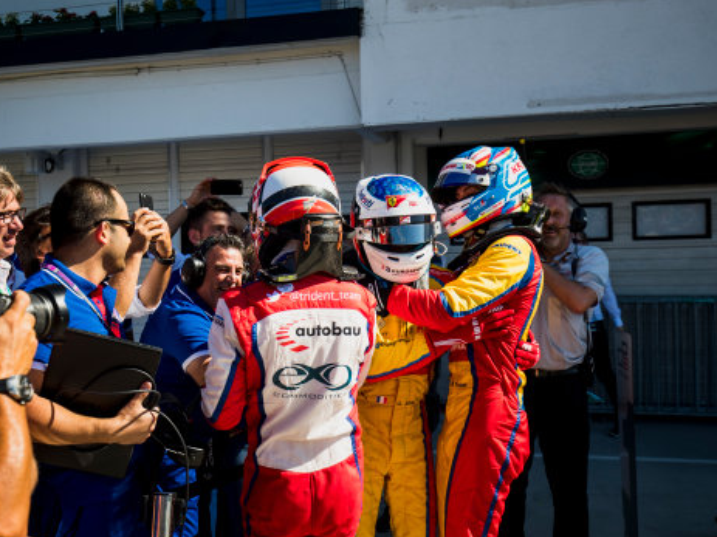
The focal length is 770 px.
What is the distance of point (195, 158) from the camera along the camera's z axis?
32.4 feet

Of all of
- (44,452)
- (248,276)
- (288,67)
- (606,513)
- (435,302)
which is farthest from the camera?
(288,67)

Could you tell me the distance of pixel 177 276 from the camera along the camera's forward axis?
4.01 metres

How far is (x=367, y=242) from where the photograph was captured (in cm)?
301

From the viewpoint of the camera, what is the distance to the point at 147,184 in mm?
10007

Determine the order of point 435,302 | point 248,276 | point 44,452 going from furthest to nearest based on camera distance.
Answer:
1. point 248,276
2. point 435,302
3. point 44,452

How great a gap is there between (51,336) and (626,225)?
318 inches

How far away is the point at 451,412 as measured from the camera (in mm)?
3194

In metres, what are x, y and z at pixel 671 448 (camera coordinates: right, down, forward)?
(2.89, 1.67, 7.27)

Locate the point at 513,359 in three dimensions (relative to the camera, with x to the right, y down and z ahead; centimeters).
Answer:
(63, 37, 318)

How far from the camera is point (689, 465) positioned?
6668 mm

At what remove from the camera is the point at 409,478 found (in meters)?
3.24

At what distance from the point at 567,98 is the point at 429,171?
201 cm

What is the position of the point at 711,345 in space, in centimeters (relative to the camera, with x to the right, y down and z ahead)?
(378, 83, 847)

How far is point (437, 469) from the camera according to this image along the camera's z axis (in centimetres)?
319

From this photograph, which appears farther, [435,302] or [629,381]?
[629,381]

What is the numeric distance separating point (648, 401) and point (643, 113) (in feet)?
10.1

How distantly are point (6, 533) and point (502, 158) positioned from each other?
2.50m

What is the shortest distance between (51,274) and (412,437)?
1599 mm

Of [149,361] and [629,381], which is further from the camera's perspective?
[629,381]

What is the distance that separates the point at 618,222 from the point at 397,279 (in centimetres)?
664

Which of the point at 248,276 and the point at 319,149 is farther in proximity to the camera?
the point at 319,149

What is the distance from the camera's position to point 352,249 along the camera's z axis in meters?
3.27
